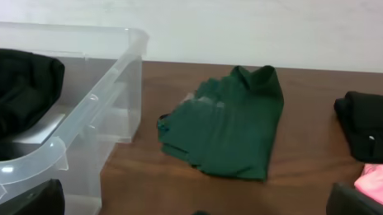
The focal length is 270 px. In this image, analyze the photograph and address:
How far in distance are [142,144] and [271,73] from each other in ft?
0.664

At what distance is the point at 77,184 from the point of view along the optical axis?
0.220 meters

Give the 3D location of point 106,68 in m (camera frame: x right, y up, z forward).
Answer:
(-0.127, 0.059, 0.400)

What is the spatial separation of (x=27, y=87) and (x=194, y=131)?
9.72 inches

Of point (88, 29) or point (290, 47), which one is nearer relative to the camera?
point (88, 29)

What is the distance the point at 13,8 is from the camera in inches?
23.71

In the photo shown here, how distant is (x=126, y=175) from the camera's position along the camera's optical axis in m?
0.326

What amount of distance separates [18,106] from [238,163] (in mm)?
299

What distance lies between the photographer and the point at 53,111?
0.429 m

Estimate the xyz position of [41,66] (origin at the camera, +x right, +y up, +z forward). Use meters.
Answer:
(-0.214, 0.059, 0.383)

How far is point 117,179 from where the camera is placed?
0.320 metres

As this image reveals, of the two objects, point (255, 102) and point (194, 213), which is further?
point (255, 102)

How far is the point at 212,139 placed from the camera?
1.039 ft

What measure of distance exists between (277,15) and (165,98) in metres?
0.297

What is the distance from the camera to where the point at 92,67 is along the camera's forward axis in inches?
15.83

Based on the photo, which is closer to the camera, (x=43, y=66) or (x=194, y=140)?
(x=194, y=140)

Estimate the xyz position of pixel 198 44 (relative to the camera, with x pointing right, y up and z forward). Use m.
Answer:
(0.017, 0.144, 0.605)

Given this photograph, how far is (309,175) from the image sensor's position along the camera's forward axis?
1.068 ft

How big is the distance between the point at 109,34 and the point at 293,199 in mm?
316

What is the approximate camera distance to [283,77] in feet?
1.847

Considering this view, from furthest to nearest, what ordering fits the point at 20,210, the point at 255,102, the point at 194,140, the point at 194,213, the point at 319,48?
the point at 319,48 → the point at 255,102 → the point at 194,140 → the point at 194,213 → the point at 20,210

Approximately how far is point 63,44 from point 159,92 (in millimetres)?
179

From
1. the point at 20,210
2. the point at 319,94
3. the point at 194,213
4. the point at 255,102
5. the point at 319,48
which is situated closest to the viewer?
the point at 20,210
